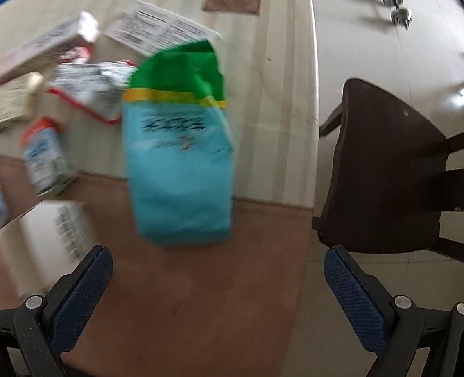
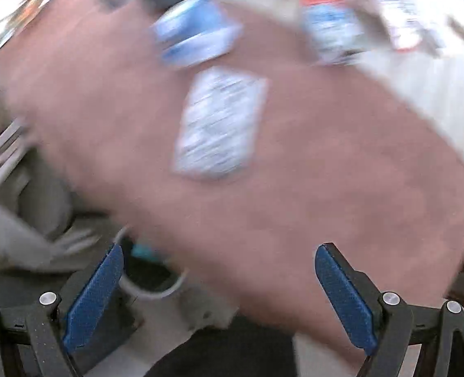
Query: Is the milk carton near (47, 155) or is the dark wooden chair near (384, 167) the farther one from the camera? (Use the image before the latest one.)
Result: the dark wooden chair
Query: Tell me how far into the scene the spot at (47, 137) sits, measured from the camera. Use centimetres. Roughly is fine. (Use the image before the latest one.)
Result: 24 centimeters
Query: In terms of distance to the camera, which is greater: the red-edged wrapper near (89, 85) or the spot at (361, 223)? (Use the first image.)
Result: the spot at (361, 223)
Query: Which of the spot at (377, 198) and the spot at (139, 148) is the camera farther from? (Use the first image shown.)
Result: the spot at (377, 198)
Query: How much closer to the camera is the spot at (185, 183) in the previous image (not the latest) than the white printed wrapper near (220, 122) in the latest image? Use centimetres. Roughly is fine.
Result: 5 centimeters
